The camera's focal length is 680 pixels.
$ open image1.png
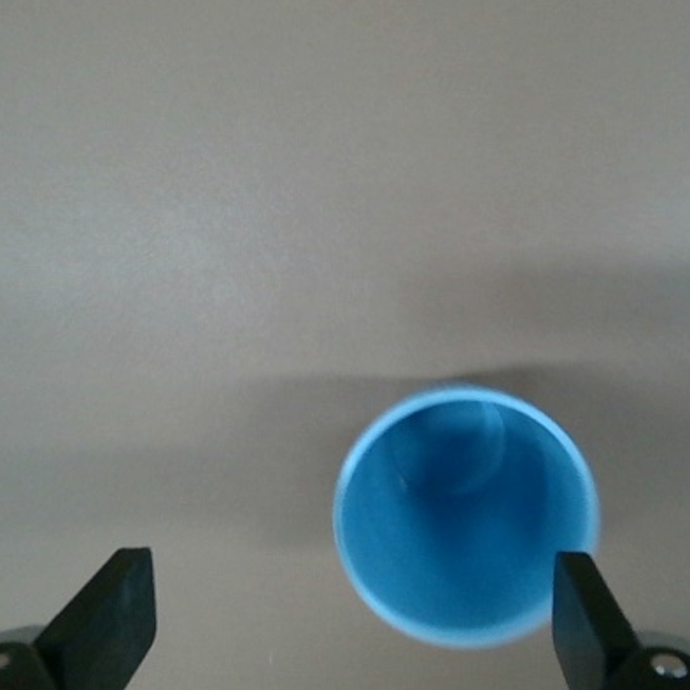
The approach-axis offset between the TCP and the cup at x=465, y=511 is 12.7 cm.
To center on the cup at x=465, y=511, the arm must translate right.
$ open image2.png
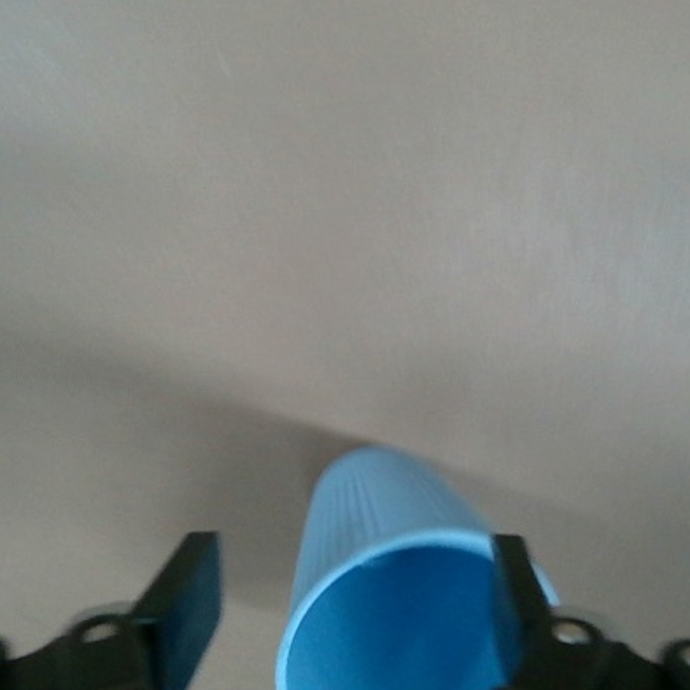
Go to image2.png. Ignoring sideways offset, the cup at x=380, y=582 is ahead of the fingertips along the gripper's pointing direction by 10.0 cm.
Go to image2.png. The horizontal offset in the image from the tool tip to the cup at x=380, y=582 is 0.4 cm to the right.
